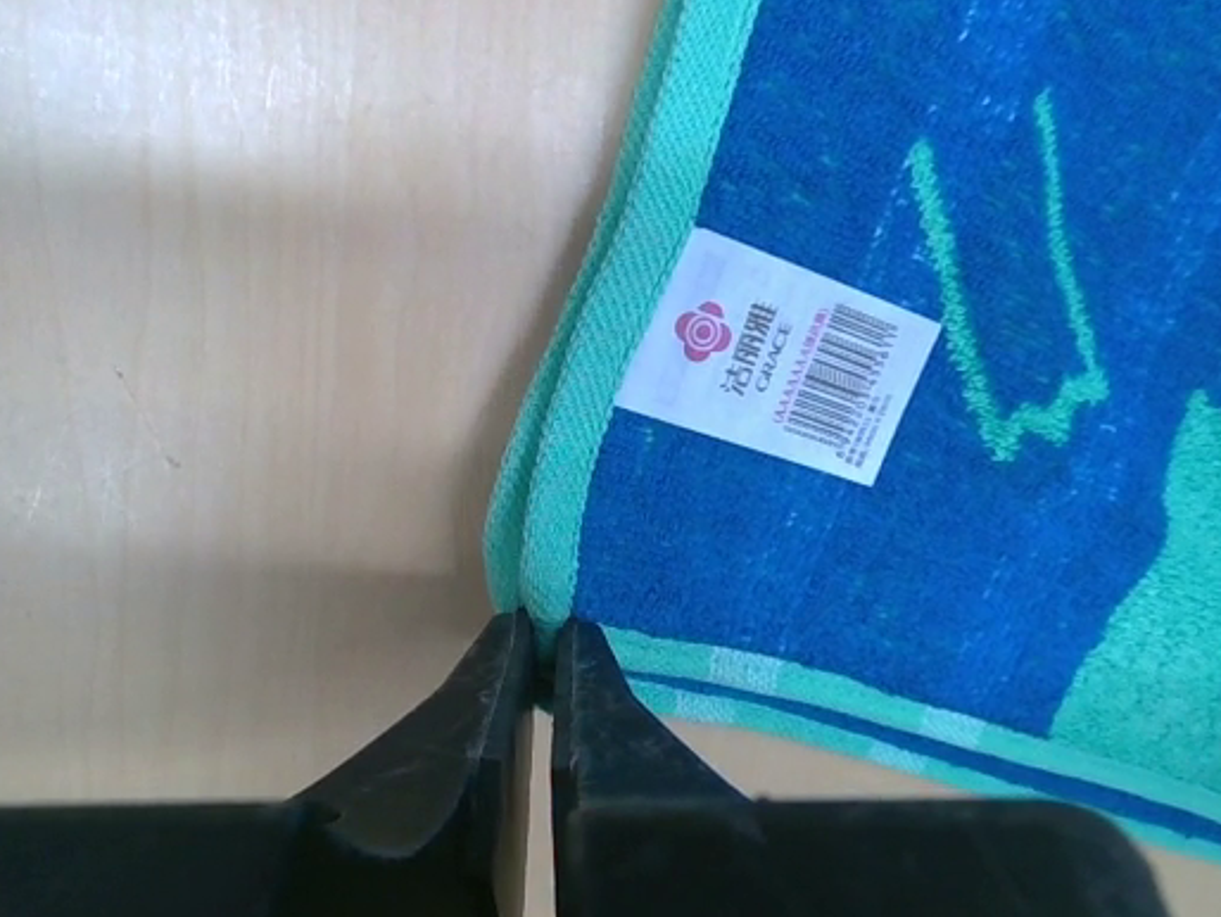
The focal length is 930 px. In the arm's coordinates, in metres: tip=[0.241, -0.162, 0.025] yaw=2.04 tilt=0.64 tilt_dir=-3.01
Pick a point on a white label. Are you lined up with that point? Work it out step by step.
White label: at (775, 357)
Spot straight below the gripper: (534, 613)
Error right in the picture ~ 0.040 m
Error up in the picture ~ 0.042 m
Picture right, in the arm's axes = (cos(yaw), sin(yaw)) = (cos(2.04), sin(2.04)) = (-0.452, 0.892)
Picture up, in the arm's axes = (-sin(yaw), cos(yaw)) = (-0.892, -0.452)
Move = error right * picture right + error up * picture up = 0.040 * (-0.452, 0.892) + 0.042 * (-0.892, -0.452) = (-0.056, 0.017) m
Goal = tip + move = (0.241, -0.162) + (-0.056, 0.017) = (0.185, -0.145) m
Distance to move = sqrt((-0.056)**2 + 0.017**2) = 0.059 m
Lined up (within 0.02 m)? 0.059 >= 0.02, so no
